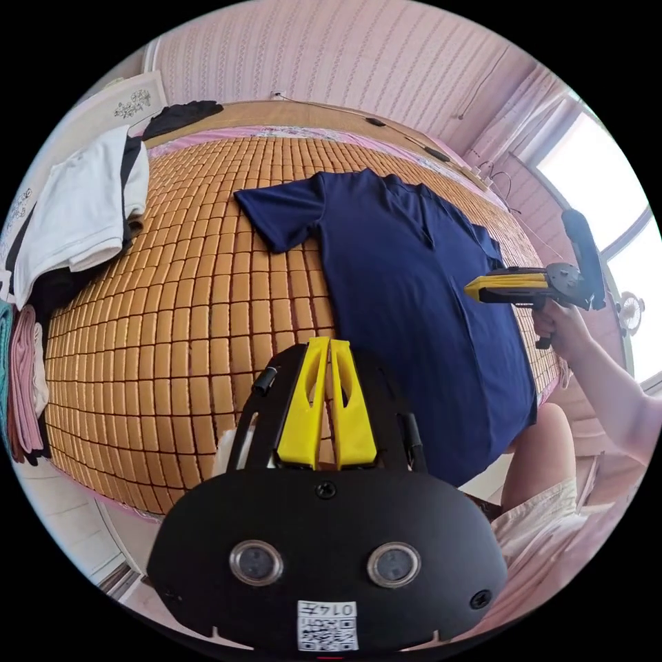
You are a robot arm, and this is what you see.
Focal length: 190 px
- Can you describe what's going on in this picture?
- A fisheye view shows a dark blue short-sleeve shirt spread out on a tiled brown mat, with other clothes off to the left, a black and yellow gripper in front, and a person on the right holding a similar device.
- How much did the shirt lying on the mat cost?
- Can't tell from the photo.
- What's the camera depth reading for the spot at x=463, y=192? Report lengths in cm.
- 52.4 centimetres
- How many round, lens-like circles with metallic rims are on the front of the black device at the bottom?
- Two.
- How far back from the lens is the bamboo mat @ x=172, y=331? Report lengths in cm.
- 16.9 centimetres
